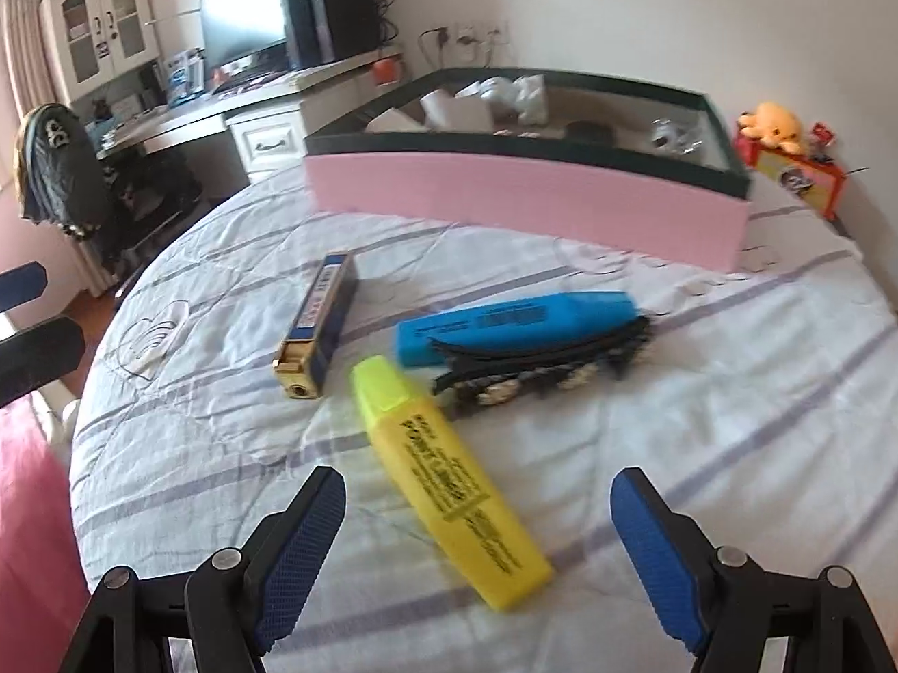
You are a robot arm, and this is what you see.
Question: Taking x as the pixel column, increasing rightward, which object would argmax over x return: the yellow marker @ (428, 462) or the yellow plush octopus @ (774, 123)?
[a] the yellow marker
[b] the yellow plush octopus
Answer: b

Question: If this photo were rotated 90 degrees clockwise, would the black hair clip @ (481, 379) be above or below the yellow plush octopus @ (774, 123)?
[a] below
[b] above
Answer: b

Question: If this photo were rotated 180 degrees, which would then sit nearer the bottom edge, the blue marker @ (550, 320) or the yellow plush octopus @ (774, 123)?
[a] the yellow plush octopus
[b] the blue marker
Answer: a

